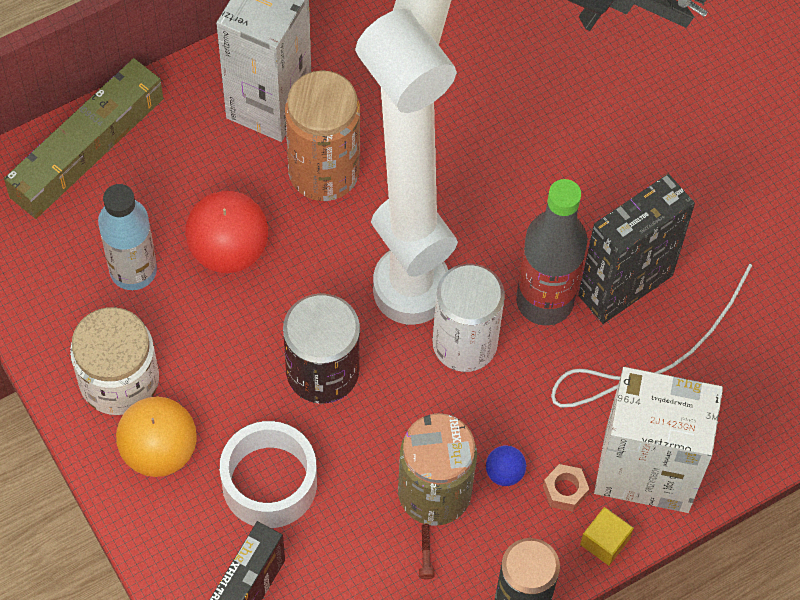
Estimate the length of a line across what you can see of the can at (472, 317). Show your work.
Physical size ~ 6.3 cm
Opposite edges: (435, 313), (500, 321)
Size in the image = sqrt((500 - 435)**2 + (321 - 313)**2) = 65 px
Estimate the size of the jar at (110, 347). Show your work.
Physical size ~ 10.3 cm
Opposite edges: (100, 309), (128, 407)
Size in the image = sqrt((128 - 100)**2 + (407 - 309)**2) = 102 px
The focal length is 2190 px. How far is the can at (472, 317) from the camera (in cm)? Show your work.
Depth = focal length * physical size / size in the image = 2190 * 6.3 / 65 = 212.3 cm
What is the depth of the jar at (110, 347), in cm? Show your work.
Depth = focal length * physical size / size in the image = 2190 * 10.3 / 102 = 221.1 cm
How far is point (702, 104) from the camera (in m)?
2.36
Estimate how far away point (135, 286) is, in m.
2.24
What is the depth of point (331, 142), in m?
2.18
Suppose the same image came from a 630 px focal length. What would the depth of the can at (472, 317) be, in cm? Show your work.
Depth = focal length * physical size / size in the image = 630 * 6.3 / 65 = 61.1 cm
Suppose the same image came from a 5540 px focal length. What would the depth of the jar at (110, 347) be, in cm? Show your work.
Depth = focal length * physical size / size in the image = 5540 * 10.3 / 102 = 559.4 cm
